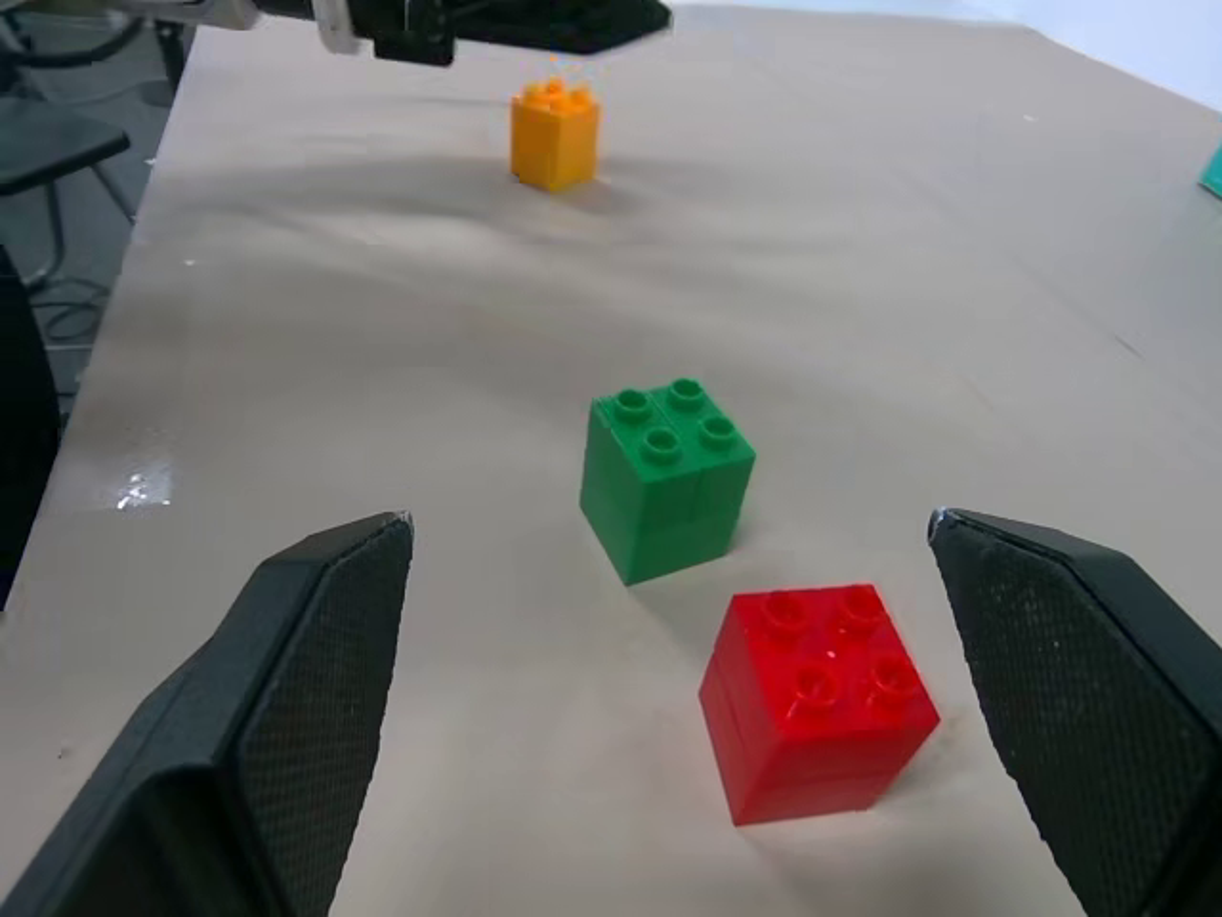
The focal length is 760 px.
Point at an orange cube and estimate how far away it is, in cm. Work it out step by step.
Pixel: (554, 134)
Opposite edges: (555, 77), (555, 191)
Span in pixels = 191 - 77 = 114 px
Real span ~ 4.8 cm
Distance from the camera = focal length * real span / span in pixels = 760 * 4.8 / 114 = 32.0 cm
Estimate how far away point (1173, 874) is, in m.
0.062
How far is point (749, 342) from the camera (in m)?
0.277
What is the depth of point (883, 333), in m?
0.293
